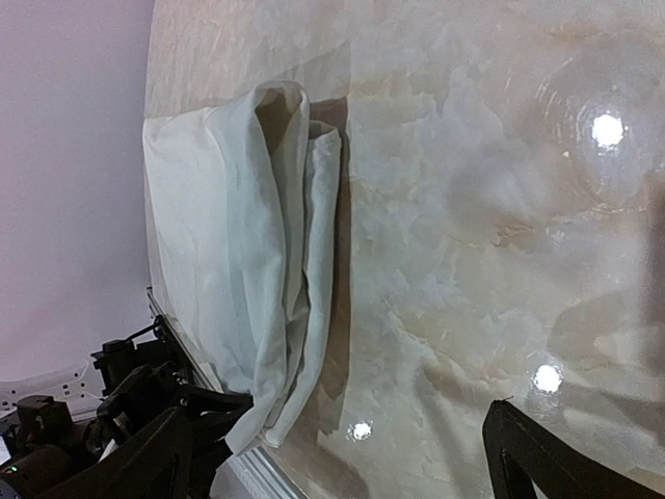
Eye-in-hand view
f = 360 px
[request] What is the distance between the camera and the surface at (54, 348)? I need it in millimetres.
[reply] The depth is 583 mm.
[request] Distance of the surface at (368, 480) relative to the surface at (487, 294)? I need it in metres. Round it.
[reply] approx 0.16 m
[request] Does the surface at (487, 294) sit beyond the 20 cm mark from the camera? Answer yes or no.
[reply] No.
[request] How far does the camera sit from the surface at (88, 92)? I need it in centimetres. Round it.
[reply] 53 cm or so.
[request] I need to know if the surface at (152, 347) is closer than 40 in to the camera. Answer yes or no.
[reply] Yes.
